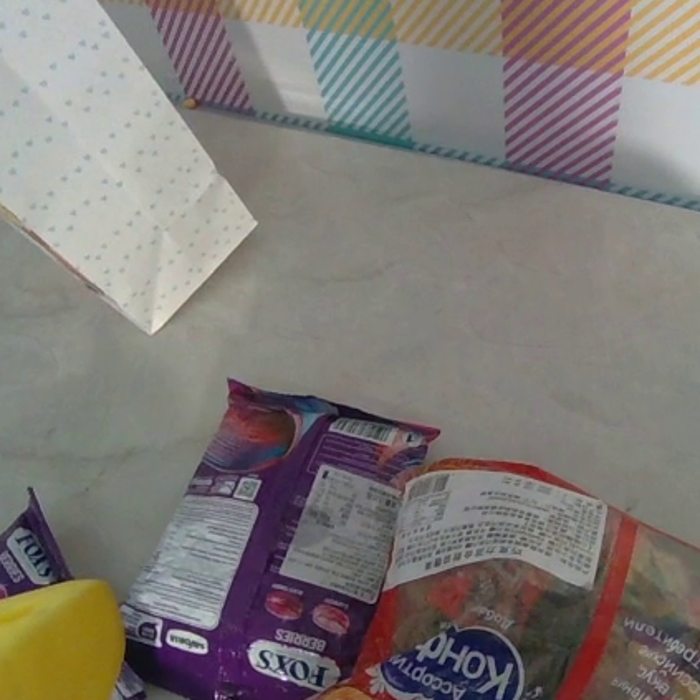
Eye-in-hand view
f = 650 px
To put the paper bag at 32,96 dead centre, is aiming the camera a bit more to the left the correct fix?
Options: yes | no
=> yes
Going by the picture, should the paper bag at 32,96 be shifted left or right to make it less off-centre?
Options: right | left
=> right
